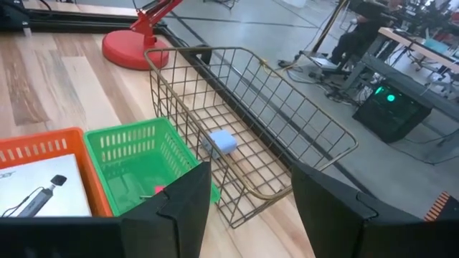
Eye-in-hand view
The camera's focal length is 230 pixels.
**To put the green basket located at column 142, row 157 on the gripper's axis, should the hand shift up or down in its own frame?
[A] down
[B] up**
[A]

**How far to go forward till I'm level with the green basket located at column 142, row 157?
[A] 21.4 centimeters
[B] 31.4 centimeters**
[A]

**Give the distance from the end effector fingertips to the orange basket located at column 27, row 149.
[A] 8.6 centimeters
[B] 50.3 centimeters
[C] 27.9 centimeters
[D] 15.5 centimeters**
[C]

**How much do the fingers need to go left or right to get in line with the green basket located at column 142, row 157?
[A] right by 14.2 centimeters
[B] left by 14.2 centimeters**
[B]

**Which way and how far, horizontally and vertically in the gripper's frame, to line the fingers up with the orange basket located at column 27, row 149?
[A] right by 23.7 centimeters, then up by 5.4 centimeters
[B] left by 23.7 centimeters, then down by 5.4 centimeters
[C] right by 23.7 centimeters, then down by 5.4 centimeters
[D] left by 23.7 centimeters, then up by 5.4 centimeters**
[B]

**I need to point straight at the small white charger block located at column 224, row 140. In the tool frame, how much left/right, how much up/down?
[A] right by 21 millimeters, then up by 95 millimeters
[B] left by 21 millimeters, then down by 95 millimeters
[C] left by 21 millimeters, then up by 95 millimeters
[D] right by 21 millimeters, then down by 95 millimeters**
[B]

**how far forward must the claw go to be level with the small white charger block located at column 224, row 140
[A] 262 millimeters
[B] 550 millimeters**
[A]

